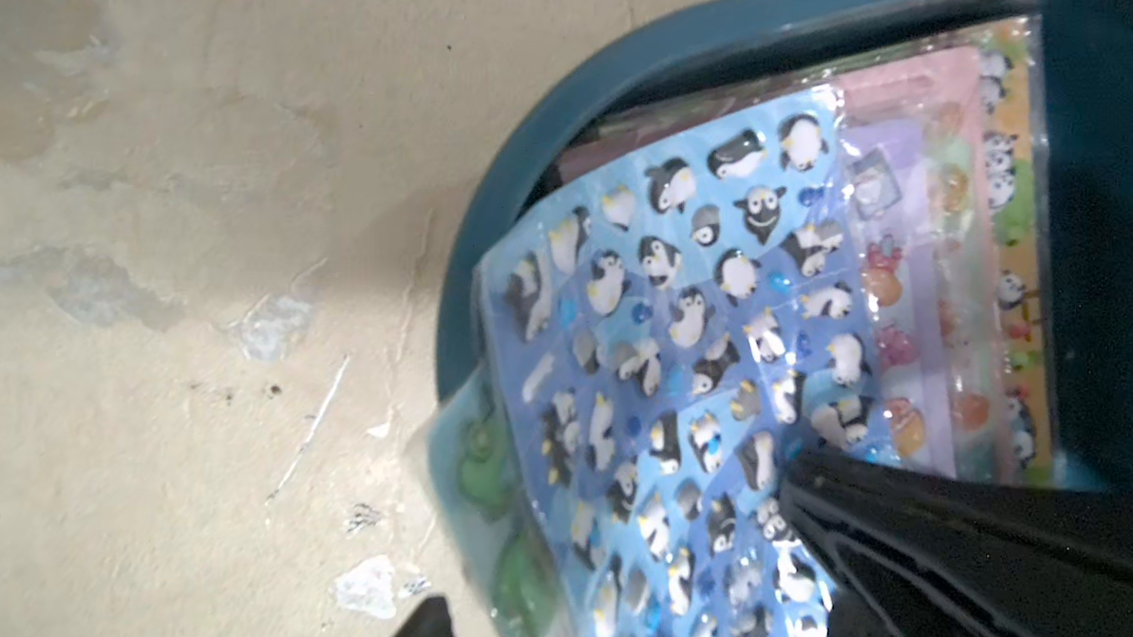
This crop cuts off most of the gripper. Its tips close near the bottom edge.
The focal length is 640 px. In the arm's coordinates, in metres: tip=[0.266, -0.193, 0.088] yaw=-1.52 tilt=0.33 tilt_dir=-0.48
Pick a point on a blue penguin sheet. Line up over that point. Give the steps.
Blue penguin sheet: at (676, 319)
Going straight down, the gripper lands at: (622, 526)
Offset right in the image ≈ 0.012 m
Offset up in the image ≈ 0.034 m
Image right, in the arm's axes = (cos(yaw), sin(yaw)) = (cos(-1.52), sin(-1.52)) = (0.051, -0.999)
Image up, in the arm's axes = (-sin(yaw), cos(yaw)) = (0.999, 0.051)
Move = offset right × image right + offset up × image up = 0.012 × (0.051, -0.999) + 0.034 × (0.999, 0.051) = (0.035, -0.010) m
New position = tip + move = (0.266, -0.193) + (0.035, -0.010) = (0.301, -0.203) m
Length of the move = √(0.035² + (-0.010)²) = 0.036 m
Already lined up (within 0.02 m)? 0.036 ≥ 0.02, so no
